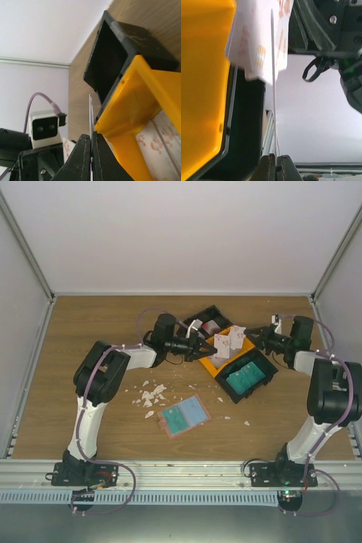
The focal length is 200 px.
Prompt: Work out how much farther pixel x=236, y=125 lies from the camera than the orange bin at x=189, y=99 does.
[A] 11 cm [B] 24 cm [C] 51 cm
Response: A

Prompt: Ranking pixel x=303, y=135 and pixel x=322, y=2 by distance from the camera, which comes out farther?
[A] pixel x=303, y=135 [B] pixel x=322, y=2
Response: A

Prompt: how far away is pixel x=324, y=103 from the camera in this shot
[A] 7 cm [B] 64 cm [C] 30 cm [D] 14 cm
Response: B

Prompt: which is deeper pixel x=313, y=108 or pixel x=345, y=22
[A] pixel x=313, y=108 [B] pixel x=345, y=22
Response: A

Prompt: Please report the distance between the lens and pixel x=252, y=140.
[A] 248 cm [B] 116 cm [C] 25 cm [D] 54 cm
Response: C

